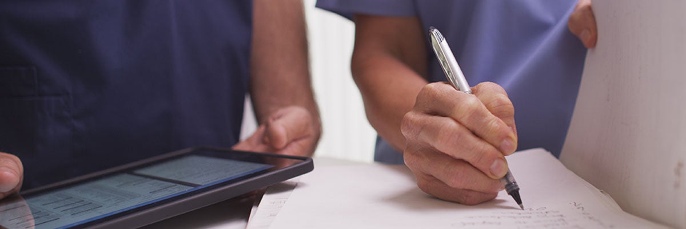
Tell me how long the silver pen at column 464, row 88 is, end to end. Tell me briefly.
=> It's 13.5 cm long.
Depth estimate for the silver pen at column 464, row 88, please. Tell me briefly.
=> Roughly 43.5 cm from the viewpoint.
